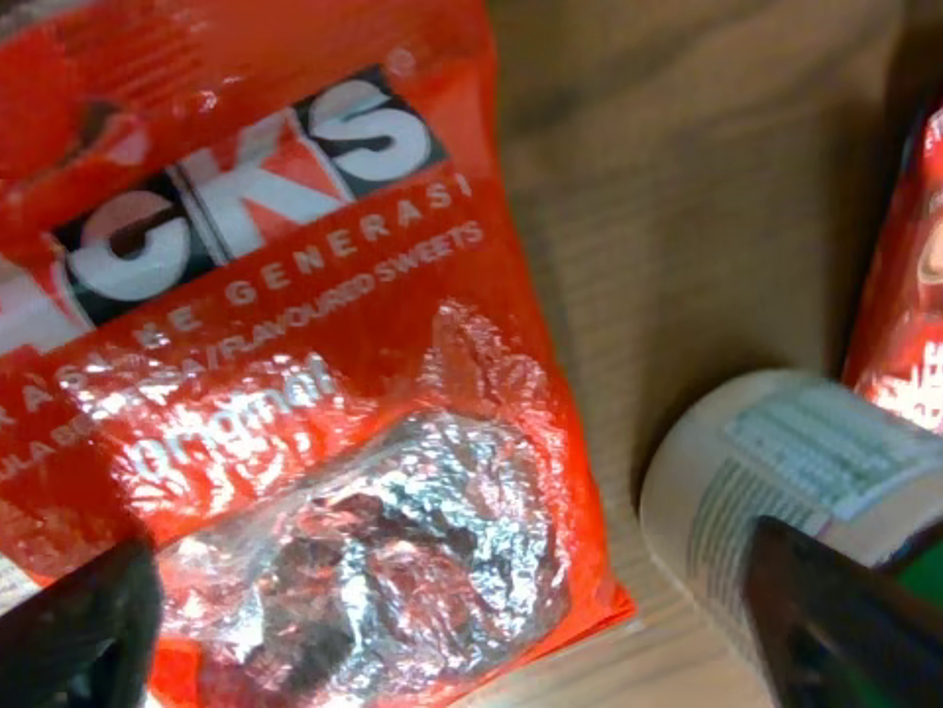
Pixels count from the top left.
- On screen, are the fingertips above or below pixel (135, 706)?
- In the 2D image, the fingertips are above pixel (135, 706).
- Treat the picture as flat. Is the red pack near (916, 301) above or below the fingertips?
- In the picture, the red pack near (916, 301) is above the fingertips.
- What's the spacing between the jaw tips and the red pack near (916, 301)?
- It measures 14.0 centimetres.
